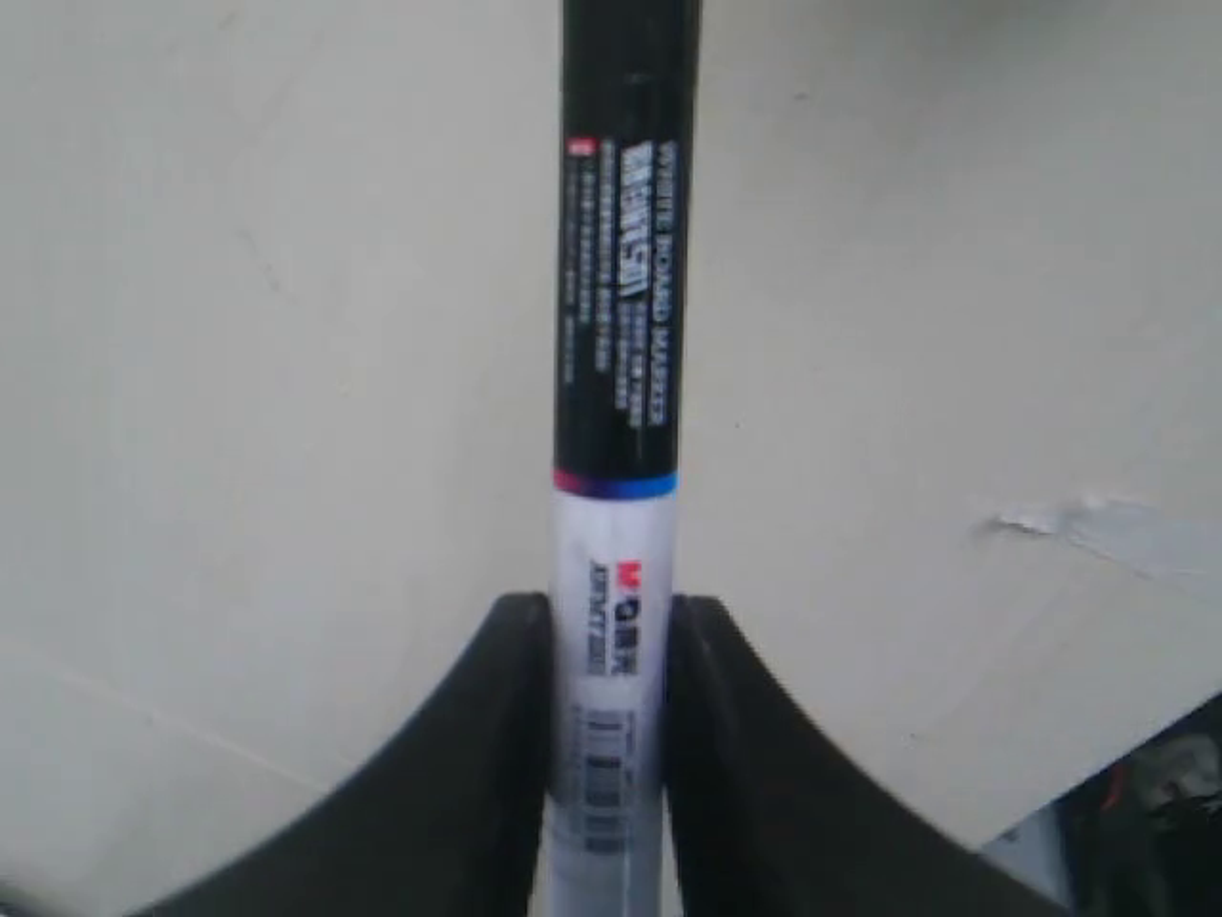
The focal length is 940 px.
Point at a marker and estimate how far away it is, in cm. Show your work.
Position in the image: (615, 344)
Edges: (554, 457), (678, 459)
Span in the image = √((678 - 554)² + (459 - 457)²) = 124 px
Physical span ≈ 1.3 cm
Depth = focal length × physical span / span in the image = 940 × 1.3 / 124 = 9.9 cm
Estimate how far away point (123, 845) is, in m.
0.54
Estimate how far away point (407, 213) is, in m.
0.22
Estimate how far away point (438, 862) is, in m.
0.06
